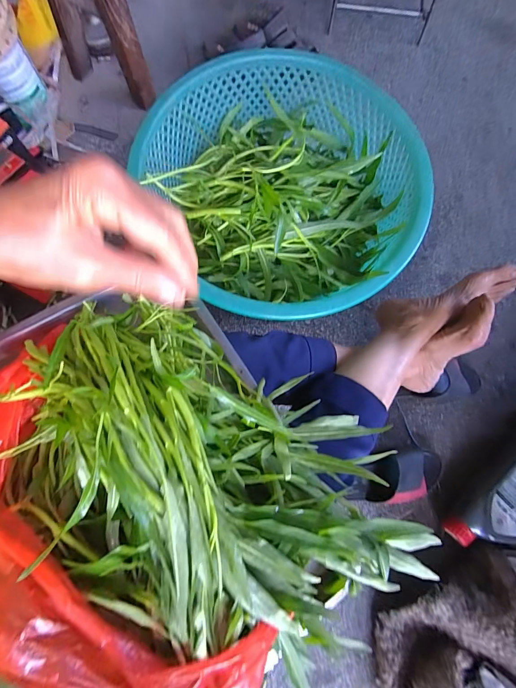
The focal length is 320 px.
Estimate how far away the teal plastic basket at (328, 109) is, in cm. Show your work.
Edges: (126, 167), (432, 167)
Physical size ≈ 39.2 cm
Apparent size = 432 − 126 = 306 px
Depth = focal length × physical size ÷ apparent size = 320 × 39.2 ÷ 306 = 41.0 cm
